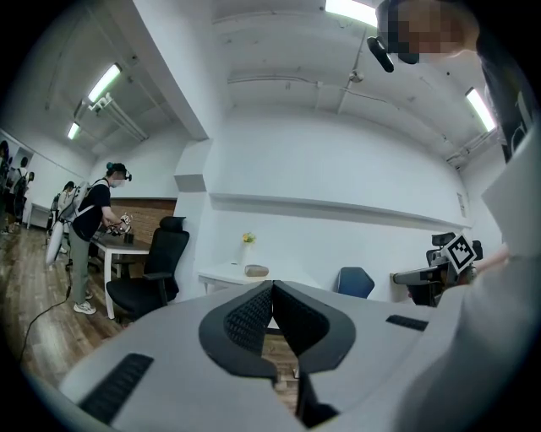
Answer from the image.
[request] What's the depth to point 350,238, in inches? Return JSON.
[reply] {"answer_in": 52.5}
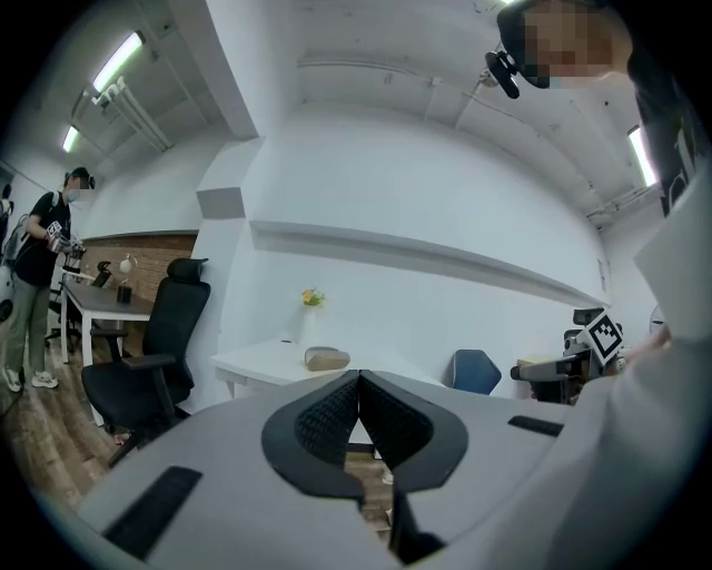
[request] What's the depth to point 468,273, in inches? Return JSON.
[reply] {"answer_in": 47.0}
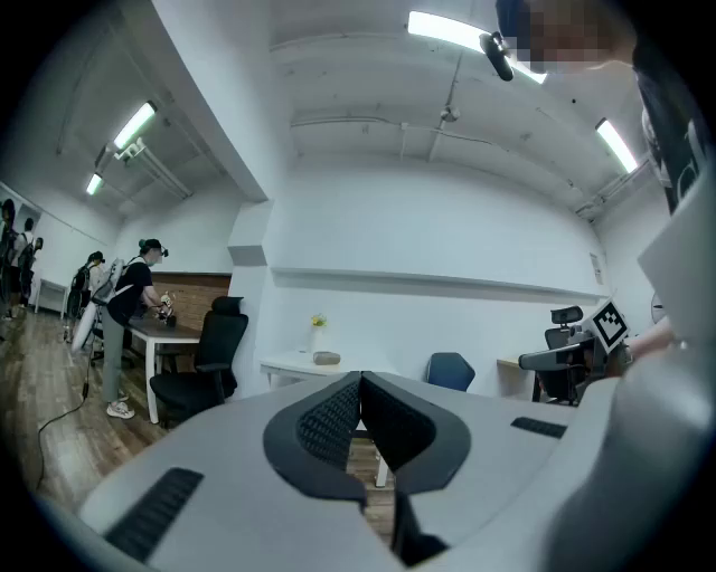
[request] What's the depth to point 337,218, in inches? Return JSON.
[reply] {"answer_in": 63.4}
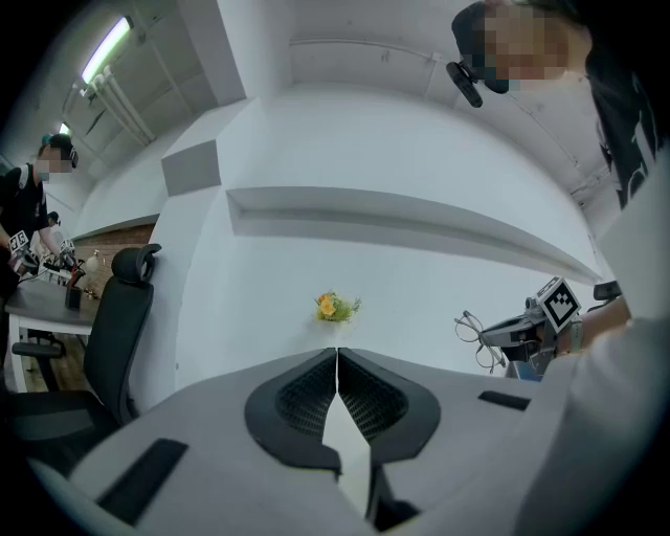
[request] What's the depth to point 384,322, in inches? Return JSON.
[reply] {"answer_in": 23.5}
